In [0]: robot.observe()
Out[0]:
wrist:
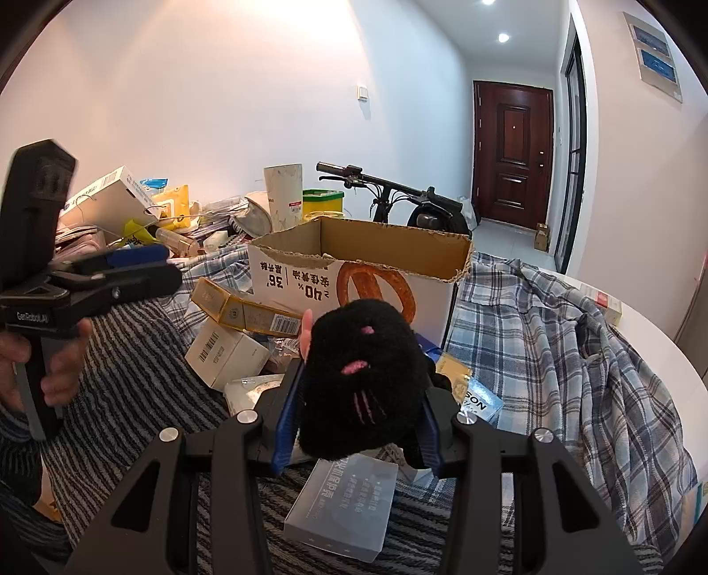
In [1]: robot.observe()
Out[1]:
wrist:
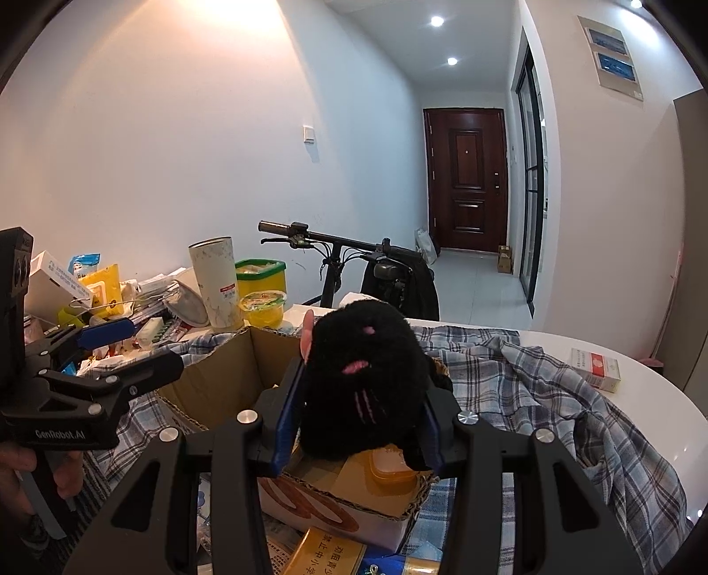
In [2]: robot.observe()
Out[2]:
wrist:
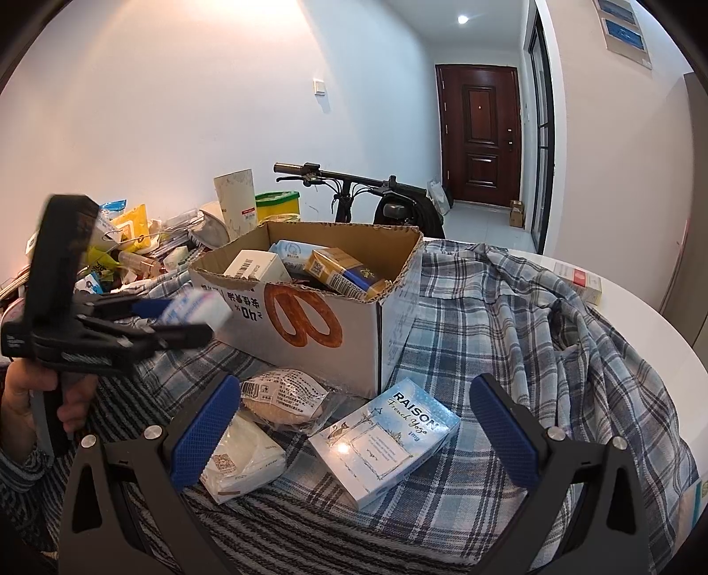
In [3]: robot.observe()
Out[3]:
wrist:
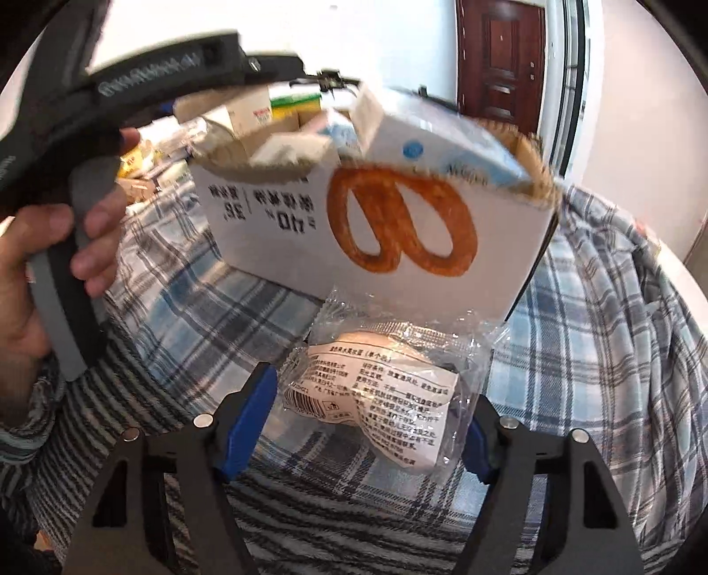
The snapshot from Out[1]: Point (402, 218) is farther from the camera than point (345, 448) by 269.5 cm.
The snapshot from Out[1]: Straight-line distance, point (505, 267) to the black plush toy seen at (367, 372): 342.7 cm.
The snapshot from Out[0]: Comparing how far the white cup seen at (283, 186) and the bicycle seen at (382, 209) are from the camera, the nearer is the white cup.
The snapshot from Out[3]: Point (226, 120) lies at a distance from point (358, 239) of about 46.5 cm.
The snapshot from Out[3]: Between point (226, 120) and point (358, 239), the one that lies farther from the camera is point (226, 120).
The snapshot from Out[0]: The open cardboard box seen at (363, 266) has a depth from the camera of 20.5 cm.
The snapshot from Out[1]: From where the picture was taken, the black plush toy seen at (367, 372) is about 8.1 cm away.
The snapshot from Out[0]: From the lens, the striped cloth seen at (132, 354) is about 18.0 cm away.
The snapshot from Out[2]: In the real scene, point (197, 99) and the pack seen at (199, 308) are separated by 94.6 cm, point to point.
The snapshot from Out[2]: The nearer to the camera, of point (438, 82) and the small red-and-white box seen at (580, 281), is the small red-and-white box seen at (580, 281).
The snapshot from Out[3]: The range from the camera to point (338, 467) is 10.2 cm.
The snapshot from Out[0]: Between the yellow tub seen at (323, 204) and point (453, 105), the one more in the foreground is the yellow tub seen at (323, 204).
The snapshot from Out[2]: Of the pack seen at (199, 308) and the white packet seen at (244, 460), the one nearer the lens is the white packet.
